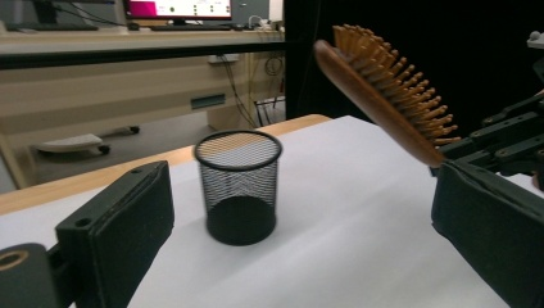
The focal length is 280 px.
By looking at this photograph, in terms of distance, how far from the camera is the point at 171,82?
140.6cm

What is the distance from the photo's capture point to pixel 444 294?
0.245 m

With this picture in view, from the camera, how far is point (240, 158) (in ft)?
1.022

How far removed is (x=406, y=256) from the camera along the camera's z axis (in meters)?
0.284

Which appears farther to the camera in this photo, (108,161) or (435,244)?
(108,161)

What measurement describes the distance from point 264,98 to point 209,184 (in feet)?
5.179

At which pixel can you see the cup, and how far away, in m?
(238, 186), 0.257 m

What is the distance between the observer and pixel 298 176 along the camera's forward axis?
1.381 ft

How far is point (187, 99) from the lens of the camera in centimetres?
149.8

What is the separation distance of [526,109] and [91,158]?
196.6 centimetres

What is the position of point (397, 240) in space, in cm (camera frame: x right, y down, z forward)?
(13.8, 9.6, 30.4)

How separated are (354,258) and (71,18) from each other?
6.064ft

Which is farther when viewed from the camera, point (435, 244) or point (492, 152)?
point (435, 244)

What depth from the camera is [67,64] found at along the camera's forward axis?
0.875 m

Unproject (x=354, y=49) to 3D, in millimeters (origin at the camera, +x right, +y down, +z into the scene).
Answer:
(58, -72, 192)

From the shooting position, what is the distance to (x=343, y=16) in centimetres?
144.5

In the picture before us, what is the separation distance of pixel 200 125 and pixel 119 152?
64.0 cm

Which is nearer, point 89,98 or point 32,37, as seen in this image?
point 32,37
